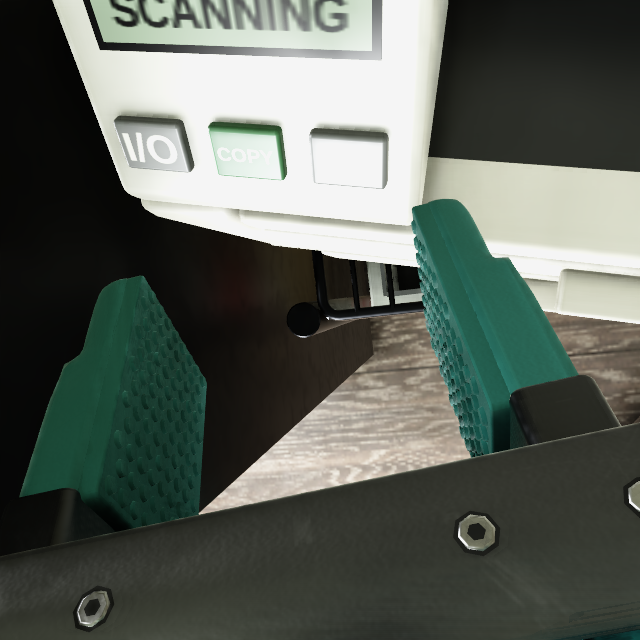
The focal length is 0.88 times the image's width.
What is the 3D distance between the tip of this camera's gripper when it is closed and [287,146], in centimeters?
7.0

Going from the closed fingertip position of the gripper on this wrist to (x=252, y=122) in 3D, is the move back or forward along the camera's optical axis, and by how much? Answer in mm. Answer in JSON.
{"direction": "forward", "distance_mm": 44}

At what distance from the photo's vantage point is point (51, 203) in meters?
0.274

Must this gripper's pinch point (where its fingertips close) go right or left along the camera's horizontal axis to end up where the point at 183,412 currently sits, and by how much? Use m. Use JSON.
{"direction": "left", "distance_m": 0.024}

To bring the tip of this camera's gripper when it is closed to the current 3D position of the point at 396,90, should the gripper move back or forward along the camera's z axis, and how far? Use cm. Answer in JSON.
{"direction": "forward", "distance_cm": 2.6}

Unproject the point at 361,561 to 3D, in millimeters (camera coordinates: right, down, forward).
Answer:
(4, 26, 60)

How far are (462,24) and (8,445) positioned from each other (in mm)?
237

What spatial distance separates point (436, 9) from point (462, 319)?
0.102 metres

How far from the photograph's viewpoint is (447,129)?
0.198m

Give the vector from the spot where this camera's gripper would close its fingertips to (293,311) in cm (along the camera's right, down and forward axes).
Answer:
(-1.3, -0.2, 27.0)

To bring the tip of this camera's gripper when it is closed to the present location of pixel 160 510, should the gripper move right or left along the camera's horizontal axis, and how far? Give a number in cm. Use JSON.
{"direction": "left", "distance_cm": 2.4}

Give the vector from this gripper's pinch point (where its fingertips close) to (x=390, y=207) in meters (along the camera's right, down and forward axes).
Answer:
(0.028, -0.033, 0.055)

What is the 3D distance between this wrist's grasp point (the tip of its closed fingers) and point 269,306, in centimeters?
45.9

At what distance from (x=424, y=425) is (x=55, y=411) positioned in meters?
1.239

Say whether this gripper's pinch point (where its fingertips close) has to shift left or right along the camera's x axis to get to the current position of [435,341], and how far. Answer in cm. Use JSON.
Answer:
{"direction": "right", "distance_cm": 3.1}

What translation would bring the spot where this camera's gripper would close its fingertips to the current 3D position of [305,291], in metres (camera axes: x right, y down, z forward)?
(-0.014, -0.034, 0.611)

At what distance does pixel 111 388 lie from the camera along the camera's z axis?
9.8 centimetres

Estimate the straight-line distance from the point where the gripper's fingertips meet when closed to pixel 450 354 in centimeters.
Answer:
4.0

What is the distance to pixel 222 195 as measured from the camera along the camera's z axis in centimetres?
20.0

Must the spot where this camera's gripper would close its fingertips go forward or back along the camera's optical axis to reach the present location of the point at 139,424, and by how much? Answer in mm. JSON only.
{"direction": "back", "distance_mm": 29}
